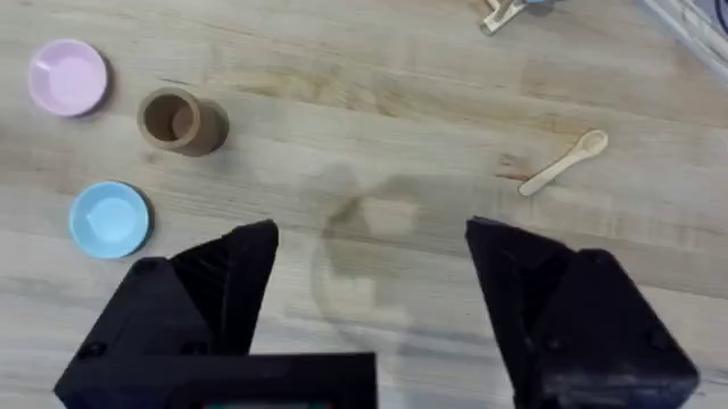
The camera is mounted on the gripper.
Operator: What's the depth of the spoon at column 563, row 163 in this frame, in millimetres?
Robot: 444 millimetres
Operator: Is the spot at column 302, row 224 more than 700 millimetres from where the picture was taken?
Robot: no
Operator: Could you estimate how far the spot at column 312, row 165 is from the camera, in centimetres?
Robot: 44.0 centimetres
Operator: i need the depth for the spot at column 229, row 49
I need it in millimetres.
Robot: 439 millimetres
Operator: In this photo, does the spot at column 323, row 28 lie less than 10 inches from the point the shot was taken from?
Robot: no
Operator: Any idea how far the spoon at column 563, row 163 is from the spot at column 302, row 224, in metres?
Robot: 0.286 metres
